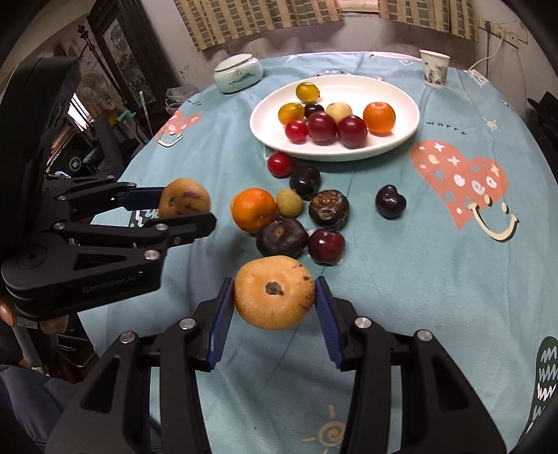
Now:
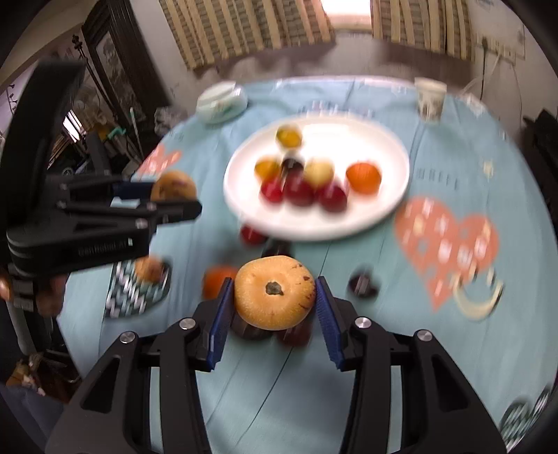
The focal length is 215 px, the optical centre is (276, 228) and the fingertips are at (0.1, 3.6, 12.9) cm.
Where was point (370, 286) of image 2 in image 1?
[398, 197]
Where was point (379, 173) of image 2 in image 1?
[394, 112]
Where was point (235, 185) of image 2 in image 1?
[260, 127]
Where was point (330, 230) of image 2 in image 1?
[354, 153]
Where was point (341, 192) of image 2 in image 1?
[362, 122]
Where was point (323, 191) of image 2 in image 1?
[345, 121]
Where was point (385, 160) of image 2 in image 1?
[397, 108]
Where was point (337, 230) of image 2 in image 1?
[360, 153]
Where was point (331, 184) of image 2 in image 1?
[351, 117]
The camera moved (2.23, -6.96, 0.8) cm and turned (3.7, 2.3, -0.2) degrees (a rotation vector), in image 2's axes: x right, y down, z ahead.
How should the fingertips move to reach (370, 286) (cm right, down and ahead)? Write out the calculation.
Same point in image 1: (398, 197)
Lens distortion: too large to triangulate
Estimated depth: about 17.6 cm
Right of the camera: about 8.6 cm
Down from the camera: about 5.3 cm
From the fingertips = (right, down, depth) - fingertips = (8.6, 5.3, 17.6) - (0.1, 3.6, 12.9) = (8.5, 1.7, 4.7) cm
Is that point where the fingertips would close? no
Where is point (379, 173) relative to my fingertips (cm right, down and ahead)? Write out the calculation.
Same point in image 1: (394, 112)
Lens distortion: too large to triangulate
Estimated depth: about 22.1 cm
Right of the camera: about 12.0 cm
Down from the camera: about -6.4 cm
From the fingertips = (right, down, depth) - fingertips = (12.0, -6.4, 22.1) - (0.1, 3.6, 12.9) = (11.9, -10.0, 9.2) cm
Is that point where the fingertips would close? no
